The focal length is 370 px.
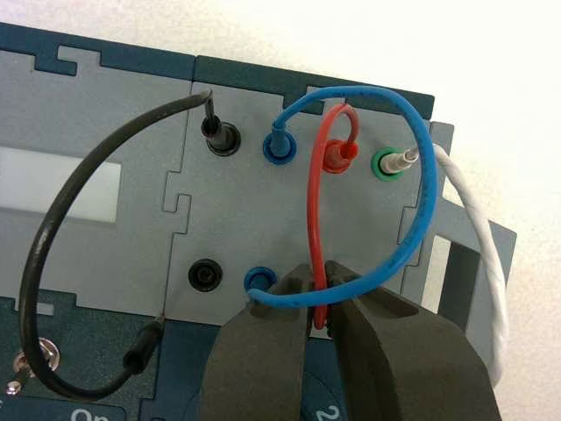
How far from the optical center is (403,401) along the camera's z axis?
0.068 m

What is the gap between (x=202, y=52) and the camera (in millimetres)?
233

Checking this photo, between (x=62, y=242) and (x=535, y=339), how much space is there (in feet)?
0.976

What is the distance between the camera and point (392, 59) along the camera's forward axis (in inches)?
9.25

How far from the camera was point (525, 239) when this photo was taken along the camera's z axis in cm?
24.7

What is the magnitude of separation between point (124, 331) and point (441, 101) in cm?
22.4

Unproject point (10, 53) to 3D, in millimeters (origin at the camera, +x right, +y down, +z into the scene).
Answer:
(-106, -62, 149)

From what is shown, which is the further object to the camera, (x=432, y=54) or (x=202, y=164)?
(x=432, y=54)

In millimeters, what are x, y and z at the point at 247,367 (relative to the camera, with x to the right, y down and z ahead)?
(-6, 30, 70)

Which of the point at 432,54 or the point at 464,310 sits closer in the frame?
the point at 464,310

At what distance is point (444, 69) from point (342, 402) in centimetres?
20.6

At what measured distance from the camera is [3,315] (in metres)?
0.159

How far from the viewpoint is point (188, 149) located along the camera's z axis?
15.3 centimetres

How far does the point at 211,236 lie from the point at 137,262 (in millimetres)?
33

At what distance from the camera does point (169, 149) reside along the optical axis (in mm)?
154

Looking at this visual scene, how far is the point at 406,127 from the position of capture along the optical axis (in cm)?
15.3

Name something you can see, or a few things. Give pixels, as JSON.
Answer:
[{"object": "red wire", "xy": [313, 211]}]

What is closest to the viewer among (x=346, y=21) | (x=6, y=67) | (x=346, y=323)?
(x=346, y=323)
